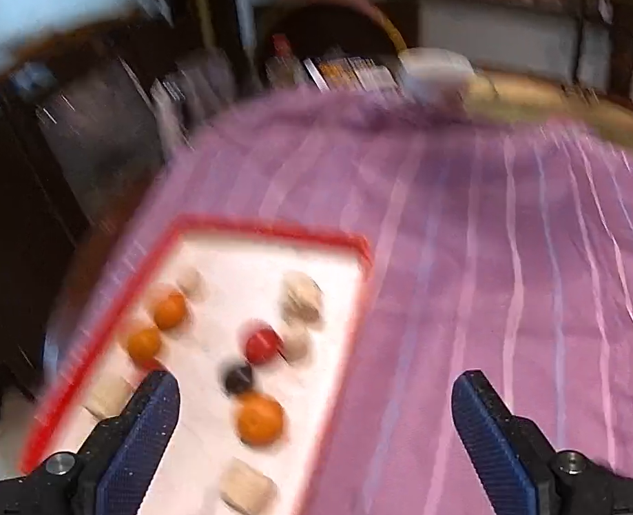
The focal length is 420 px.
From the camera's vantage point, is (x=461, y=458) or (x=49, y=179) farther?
(x=49, y=179)

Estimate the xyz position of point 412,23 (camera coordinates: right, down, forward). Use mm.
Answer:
(390, -956, 1510)

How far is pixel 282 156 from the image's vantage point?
495mm

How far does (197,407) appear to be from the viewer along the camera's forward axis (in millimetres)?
294

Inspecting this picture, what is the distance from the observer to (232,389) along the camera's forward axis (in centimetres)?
29.2

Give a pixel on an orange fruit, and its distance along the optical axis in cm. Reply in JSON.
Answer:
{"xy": [260, 420], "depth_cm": 25.7}

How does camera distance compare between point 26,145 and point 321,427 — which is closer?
point 321,427

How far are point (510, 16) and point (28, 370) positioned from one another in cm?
215.3

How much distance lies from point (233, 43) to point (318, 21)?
0.390 meters

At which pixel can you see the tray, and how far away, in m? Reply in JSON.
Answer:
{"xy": [346, 333], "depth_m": 0.337}

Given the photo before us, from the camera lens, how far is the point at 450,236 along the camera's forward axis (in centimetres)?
41.2

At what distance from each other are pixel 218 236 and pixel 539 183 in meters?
0.379

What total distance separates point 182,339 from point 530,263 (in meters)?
0.327

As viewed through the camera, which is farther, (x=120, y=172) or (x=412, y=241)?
(x=120, y=172)

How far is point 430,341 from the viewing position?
1.053ft

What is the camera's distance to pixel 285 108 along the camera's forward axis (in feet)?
1.700

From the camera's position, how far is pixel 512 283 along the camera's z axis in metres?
0.354

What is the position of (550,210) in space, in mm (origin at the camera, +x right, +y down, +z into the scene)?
(267, -54, 429)

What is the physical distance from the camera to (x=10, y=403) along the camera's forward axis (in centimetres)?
111.1
